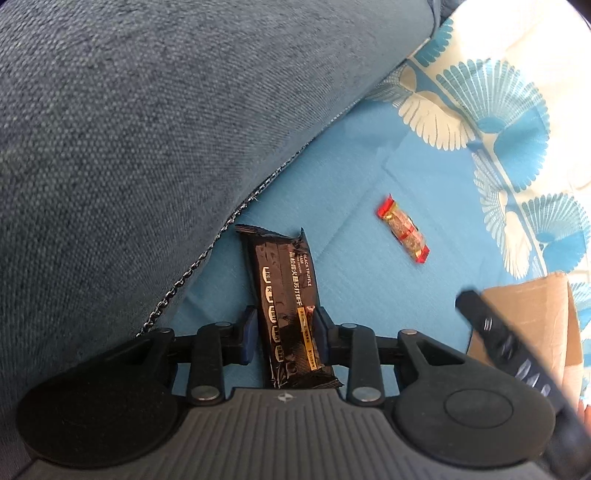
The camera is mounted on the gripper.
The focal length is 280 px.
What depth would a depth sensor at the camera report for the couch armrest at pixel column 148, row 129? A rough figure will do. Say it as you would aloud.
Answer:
Four centimetres.
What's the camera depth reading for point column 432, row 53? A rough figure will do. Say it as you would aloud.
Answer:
Thirty-one centimetres.
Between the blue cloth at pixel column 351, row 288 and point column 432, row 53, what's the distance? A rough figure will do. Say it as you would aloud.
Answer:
Forty centimetres.
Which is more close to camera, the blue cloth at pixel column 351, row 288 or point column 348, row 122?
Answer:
The blue cloth at pixel column 351, row 288.
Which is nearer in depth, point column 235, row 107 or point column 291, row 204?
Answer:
Point column 235, row 107.
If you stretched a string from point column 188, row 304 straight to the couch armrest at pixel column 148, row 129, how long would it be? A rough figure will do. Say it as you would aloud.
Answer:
Fourteen centimetres.
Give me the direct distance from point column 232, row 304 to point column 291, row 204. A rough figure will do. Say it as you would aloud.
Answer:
Nine centimetres.
